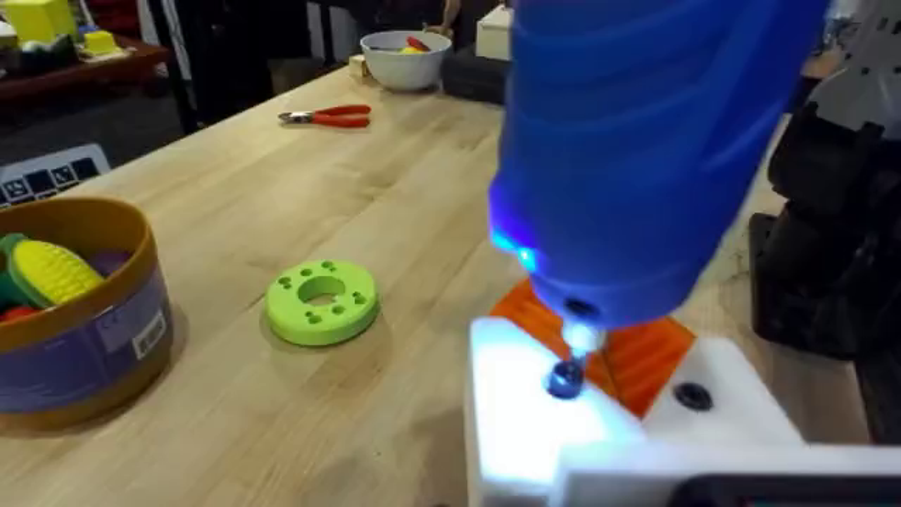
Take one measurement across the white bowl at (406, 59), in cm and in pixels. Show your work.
Real span ~ 12.4 cm
Edge pixels: (365, 61), (441, 61)
Apparent span = 441 - 365 = 76 px
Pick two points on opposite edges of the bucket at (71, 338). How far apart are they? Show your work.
Real span ~ 15.6 cm
Edge pixels: (87, 197), (87, 420)
Apparent span = 420 - 197 = 223 px
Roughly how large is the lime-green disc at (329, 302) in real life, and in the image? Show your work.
Real span ~ 8.8 cm
Edge pixels: (265, 302), (379, 302)
Apparent span = 379 - 265 = 114 px
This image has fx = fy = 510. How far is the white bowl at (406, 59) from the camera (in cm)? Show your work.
Depth = focal length * real span / apparent span = 510 * 12.4 / 76 = 83.2 cm
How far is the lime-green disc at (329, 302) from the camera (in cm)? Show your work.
Depth = focal length * real span / apparent span = 510 * 8.8 / 114 = 39.4 cm
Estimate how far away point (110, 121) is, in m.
3.116
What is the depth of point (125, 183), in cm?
59.2
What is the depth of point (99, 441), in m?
0.321
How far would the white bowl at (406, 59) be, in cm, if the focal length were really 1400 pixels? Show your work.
Depth = focal length * real span / apparent span = 1400 * 12.4 / 76 = 228.4 cm
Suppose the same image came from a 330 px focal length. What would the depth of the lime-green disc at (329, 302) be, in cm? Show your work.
Depth = focal length * real span / apparent span = 330 * 8.8 / 114 = 25.5 cm
